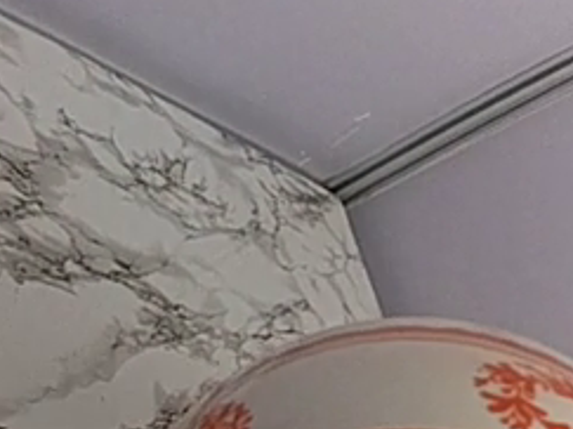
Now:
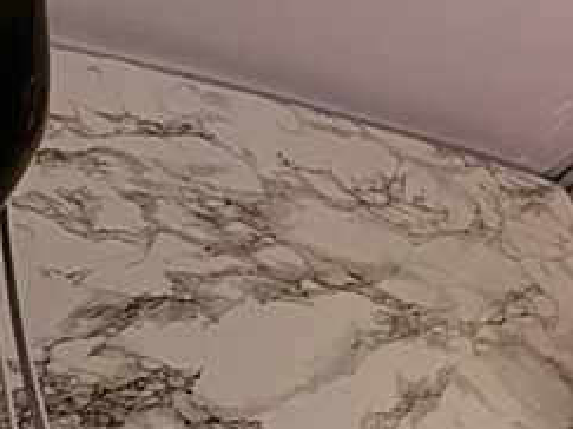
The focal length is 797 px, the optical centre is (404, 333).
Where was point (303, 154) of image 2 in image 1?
[86, 115]
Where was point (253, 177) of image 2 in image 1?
[29, 132]
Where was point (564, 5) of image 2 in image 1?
[394, 11]
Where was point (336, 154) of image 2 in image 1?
[120, 121]
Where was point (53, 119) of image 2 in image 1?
out of view
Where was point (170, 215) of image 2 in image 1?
out of view
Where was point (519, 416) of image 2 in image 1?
out of view
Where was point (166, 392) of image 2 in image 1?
out of view
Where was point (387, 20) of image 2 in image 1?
out of view
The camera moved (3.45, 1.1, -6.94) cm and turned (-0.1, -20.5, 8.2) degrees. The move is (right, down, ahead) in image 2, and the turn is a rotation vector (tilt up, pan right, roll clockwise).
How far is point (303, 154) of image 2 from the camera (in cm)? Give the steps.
In image 1: (86, 115)
Lens distortion: too large to triangulate
Estimated depth ≈ 66.3 cm
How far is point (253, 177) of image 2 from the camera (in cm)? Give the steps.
In image 1: (29, 132)
Lens distortion: too large to triangulate
Estimated depth ≈ 60.3 cm
